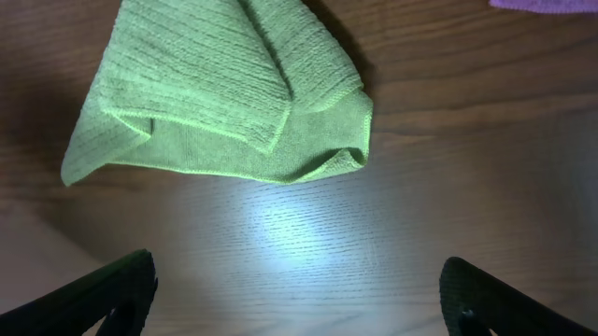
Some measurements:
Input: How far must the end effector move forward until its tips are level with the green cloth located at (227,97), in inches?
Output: Around 6.0 inches forward.
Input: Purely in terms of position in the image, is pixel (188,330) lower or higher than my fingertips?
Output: Pixel (188,330) is lower in the image.
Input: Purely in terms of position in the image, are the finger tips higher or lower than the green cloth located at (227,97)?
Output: In the image, the finger tips appear lower than the green cloth located at (227,97).
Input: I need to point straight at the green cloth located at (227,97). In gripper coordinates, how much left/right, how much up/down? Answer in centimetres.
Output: It's 5.2 centimetres to the left and 2.5 centimetres up in the gripper's frame.
